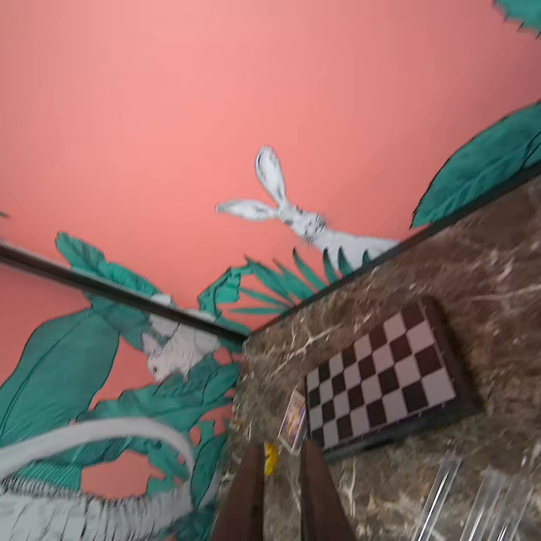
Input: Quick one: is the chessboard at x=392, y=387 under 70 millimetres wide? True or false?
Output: false
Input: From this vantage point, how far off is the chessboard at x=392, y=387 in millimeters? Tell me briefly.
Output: Estimated at 409 millimetres.
